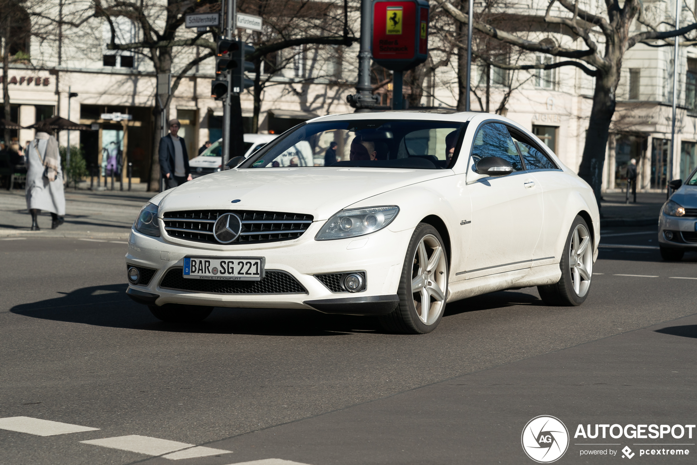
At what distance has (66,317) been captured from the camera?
793 centimetres

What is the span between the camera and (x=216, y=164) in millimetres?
28484

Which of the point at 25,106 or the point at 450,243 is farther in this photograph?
the point at 25,106

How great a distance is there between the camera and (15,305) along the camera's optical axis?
8617 millimetres

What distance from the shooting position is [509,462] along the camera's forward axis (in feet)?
13.0

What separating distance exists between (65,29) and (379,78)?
13220mm

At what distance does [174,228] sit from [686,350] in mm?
3472

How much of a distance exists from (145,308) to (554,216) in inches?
139

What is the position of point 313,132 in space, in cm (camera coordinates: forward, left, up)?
(830, 29, 81)

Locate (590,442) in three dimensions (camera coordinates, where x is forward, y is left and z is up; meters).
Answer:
(4.29, -1.01, -0.88)

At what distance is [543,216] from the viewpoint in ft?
27.8

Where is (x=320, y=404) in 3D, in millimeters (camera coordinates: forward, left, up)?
(4922, 134, -825)

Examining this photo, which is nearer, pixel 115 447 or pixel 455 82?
pixel 115 447

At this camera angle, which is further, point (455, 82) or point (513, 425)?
point (455, 82)

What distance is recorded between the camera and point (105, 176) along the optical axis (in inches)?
1510

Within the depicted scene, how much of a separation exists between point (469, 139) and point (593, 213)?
212cm

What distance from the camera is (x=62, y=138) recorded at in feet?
142

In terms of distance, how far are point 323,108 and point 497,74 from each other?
785 cm

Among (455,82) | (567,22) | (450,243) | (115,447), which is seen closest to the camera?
(115,447)

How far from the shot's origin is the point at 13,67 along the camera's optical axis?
42.4m

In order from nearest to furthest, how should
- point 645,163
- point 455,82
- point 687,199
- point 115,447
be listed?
point 115,447, point 687,199, point 455,82, point 645,163

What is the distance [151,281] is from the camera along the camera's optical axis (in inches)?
274

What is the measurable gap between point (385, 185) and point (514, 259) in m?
1.78
